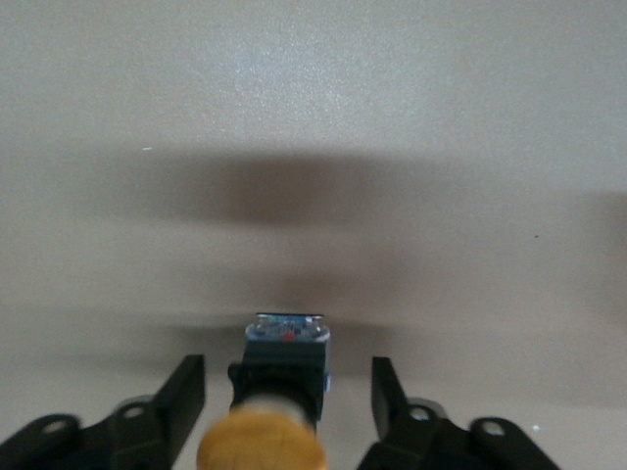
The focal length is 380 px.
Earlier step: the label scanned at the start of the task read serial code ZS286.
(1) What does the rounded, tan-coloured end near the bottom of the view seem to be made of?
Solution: It looks like it is made of wood.
(2) How far left or right should I steer the arm to line up with the spot at x=261, y=443 (centimeters)?
Solution: That's 0.4cm to the left.
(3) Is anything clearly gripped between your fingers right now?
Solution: No, an object sits between the open fingers, but they don't appear to be closed on it.
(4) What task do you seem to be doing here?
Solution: I seem to be reaching for or handling a small object on a plain surface, though the exact goal isn't clear.
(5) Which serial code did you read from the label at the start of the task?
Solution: The serial code I read was ZS286.
